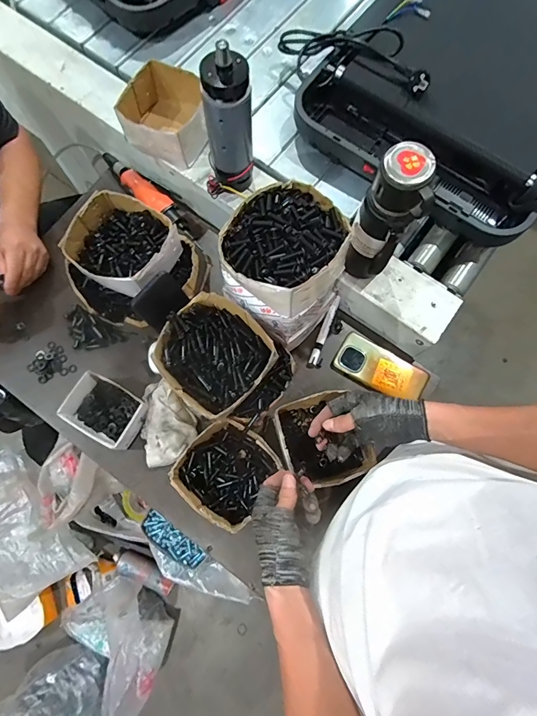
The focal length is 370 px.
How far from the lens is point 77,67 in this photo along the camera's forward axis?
0.78m

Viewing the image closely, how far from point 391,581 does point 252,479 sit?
1.028 feet

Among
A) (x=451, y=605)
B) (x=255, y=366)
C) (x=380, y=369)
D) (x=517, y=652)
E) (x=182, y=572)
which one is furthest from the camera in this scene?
(x=182, y=572)

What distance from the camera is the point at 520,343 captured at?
1550 millimetres

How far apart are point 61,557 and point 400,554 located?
1091 millimetres

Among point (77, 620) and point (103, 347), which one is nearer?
point (103, 347)

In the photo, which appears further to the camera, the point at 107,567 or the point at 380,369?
the point at 107,567

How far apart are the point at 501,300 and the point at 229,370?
1467 millimetres

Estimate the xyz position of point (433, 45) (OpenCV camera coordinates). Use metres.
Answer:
(0.475, -0.900, 1.076)

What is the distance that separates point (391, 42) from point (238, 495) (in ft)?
2.71

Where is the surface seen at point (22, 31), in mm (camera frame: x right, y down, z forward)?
(-528, -700, 802)

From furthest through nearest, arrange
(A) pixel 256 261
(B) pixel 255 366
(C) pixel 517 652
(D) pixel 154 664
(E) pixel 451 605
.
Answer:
(D) pixel 154 664 > (B) pixel 255 366 > (A) pixel 256 261 > (E) pixel 451 605 > (C) pixel 517 652

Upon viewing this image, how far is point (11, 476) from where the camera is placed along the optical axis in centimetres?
118.5

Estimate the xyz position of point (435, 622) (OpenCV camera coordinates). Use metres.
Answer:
(0.127, 0.201, 0.284)

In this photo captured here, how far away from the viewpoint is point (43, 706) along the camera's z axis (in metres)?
0.96

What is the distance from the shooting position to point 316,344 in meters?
0.69

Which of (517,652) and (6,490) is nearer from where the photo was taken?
(517,652)

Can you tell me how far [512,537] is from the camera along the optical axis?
28.9cm

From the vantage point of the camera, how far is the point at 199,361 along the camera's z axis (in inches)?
22.18

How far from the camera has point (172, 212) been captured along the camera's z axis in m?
0.73

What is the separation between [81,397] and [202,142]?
1.677 ft

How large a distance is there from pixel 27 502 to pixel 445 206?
4.255 feet

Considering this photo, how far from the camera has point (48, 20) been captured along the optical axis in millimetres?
818
